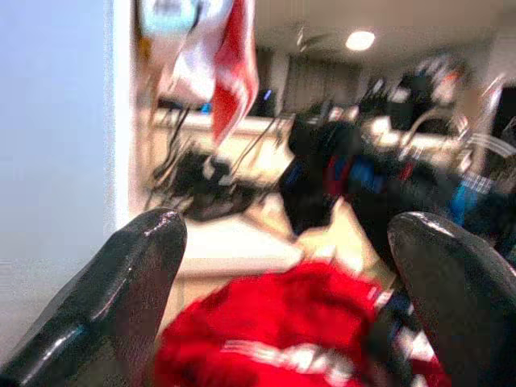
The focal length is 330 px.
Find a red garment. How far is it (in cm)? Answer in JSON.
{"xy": [235, 58], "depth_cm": 35.1}
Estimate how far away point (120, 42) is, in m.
0.25
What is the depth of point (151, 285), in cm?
7.7
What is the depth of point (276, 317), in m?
0.40
